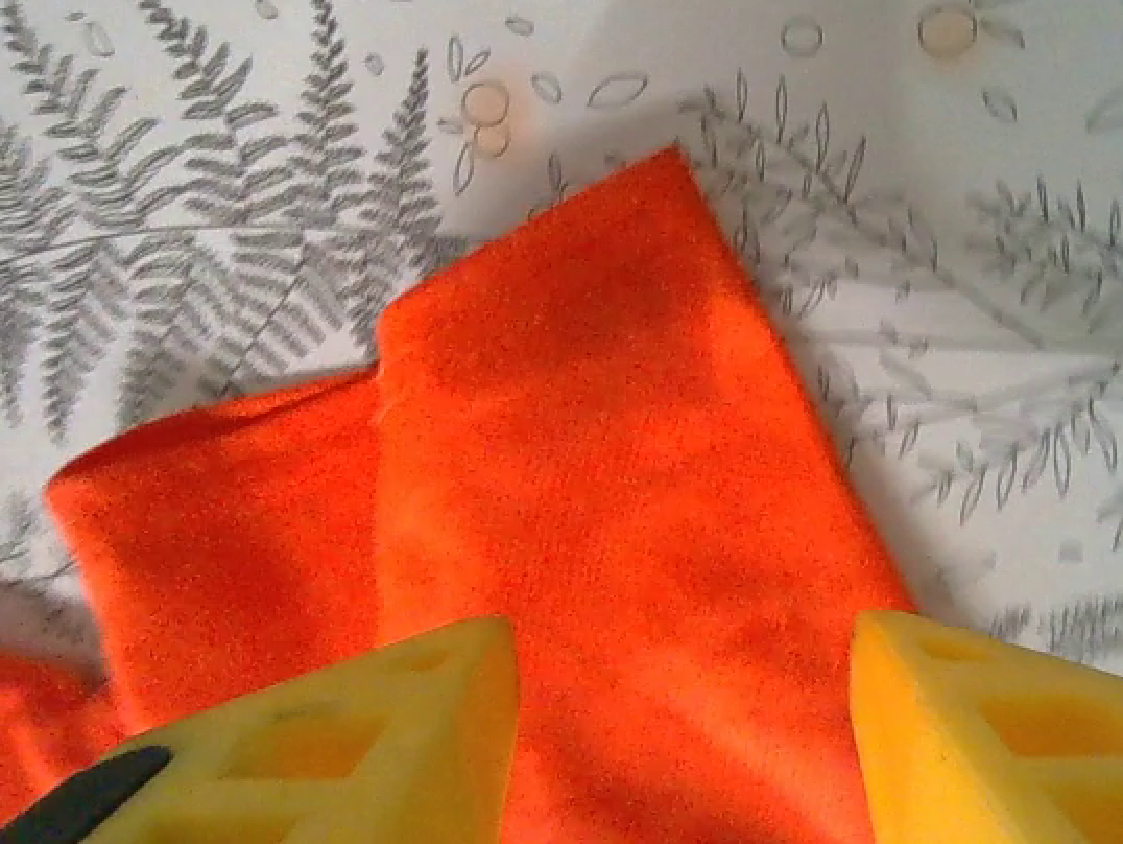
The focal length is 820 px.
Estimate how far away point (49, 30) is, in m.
0.165
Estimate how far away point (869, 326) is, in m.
0.133
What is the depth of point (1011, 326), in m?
0.128
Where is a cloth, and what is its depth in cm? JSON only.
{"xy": [581, 452], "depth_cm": 13.6}
